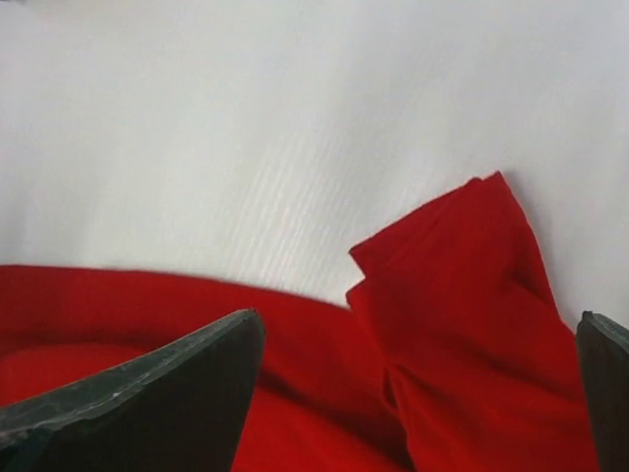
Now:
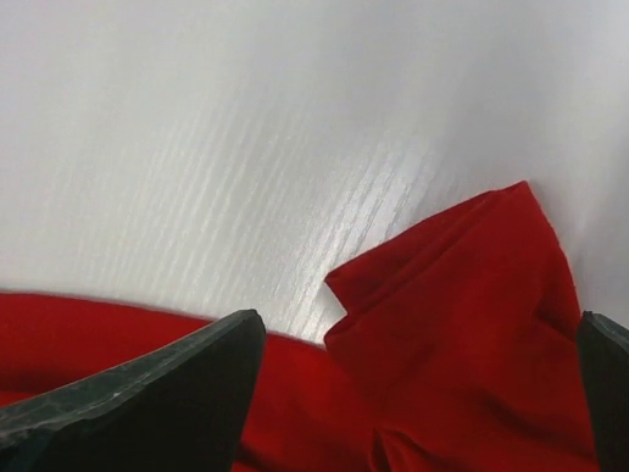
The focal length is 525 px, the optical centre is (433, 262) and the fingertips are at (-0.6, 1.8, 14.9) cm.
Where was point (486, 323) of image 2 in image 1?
[470, 283]
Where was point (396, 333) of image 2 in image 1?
[402, 291]
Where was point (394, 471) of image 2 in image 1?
[397, 401]
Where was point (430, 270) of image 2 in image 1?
[428, 241]
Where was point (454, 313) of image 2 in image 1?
[445, 275]
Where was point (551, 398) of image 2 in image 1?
[522, 344]
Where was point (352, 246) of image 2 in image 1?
[373, 226]
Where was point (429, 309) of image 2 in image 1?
[427, 272]
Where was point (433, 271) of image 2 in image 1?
[430, 242]
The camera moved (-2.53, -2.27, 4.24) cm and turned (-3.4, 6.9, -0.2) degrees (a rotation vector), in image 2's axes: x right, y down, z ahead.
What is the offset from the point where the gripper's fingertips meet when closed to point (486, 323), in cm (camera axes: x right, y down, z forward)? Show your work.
Match in image 1: (470, 283)
Lens distortion: small
Without the rotation = (470, 283) rotated by (3.4, -6.9, 0.2) degrees = (407, 252)
Shift in x = 407 − 486 = -79 px
Pixels from centre = 407 − 433 = -26 px
Depth = (focal length × move right − pixels from centre × move ahead) / shift = (525 × (-2.53) − (-26) × 4.24) / (-79) = (-1328.25 − (-110.24)) / (-79) = -1218.01 / (-79) = 15.4 cm
Right of the camera = (x − centre x) × depth / focal length = (486 − 433) × 15.4 / 525 = 1.6 cm
Down from the camera = (y − centre y) × depth / focal length = (323 − 262) × 15.4 / 525 = 1.8 cm
From the fingertips = (right, down, depth) − fingertips = (1.6, 1.8, 15.4) − (-0.6, 1.8, 14.9) = (2.2, 0.0, 0.5) cm
Between the fingers? maybe
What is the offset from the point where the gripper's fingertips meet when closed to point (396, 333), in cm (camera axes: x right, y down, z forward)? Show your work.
Match in image 1: (402, 291)
Lens distortion: small
Without the rotation = (402, 291) rotated by (3.4, -6.9, 0.2) degrees = (338, 260)
Shift in y = 260 − 333 = -73 px
Pixels from centre = 260 − 262 = -2 px
Depth = (focal length × move down − pixels from centre × move ahead) / shift = (525 × (-2.27) − (-2) × 4.24) / (-73) = (-1191.75 − (-8.48)) / (-73) = -1183.27 / (-73) = 16.2 cm
Right of the camera = (x − centre x) × depth / focal length = (396 − 433) × 16.2 / 525 = -1.1 cm
Down from the camera = (y − centre y) × depth / focal length = (333 − 262) × 16.2 / 525 = 2.2 cm
From the fingertips = (right, down, depth) − fingertips = (-1.1, 2.2, 16.2) − (-0.6, 1.8, 14.9) = (-0.5, 0.4, 1.3) cm
Between the fingers? maybe
